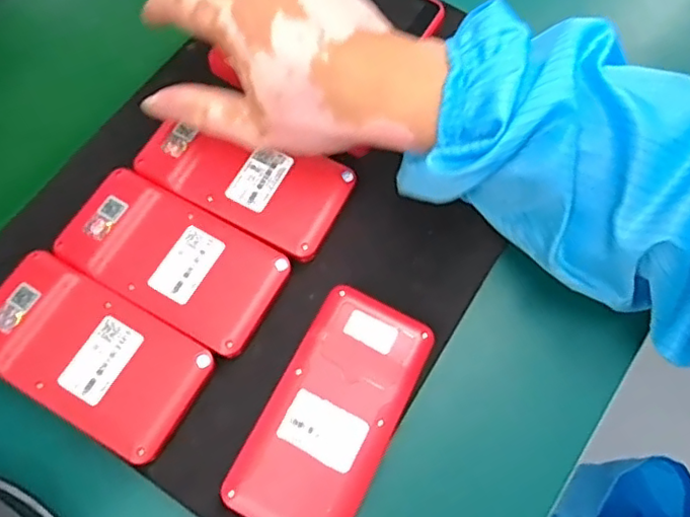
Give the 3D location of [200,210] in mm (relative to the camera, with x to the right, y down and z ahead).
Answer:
(-82, -28, 351)

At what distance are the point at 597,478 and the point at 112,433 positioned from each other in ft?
1.25

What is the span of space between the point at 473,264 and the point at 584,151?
9.1 centimetres

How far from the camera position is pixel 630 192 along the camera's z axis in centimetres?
28.5

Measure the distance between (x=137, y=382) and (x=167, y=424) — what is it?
0.085ft

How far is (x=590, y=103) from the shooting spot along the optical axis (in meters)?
0.29

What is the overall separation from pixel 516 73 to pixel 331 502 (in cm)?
22.2

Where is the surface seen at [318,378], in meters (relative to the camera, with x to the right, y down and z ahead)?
(-0.013, 0.060, 0.319)

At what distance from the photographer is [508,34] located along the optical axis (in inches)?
11.58

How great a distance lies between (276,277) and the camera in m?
0.34

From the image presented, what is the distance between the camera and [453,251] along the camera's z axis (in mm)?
357

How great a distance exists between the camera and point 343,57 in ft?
0.96

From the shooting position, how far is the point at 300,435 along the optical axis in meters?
0.31

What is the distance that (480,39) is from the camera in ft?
0.97

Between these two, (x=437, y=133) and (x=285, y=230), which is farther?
(x=285, y=230)

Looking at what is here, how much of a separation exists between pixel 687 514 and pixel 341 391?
0.33 meters

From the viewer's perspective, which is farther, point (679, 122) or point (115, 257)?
point (115, 257)

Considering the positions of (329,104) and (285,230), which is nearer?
(329,104)

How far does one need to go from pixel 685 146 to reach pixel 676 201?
2.8 centimetres

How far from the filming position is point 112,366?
32.3 centimetres

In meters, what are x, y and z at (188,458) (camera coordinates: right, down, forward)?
(-0.079, 0.101, 0.328)
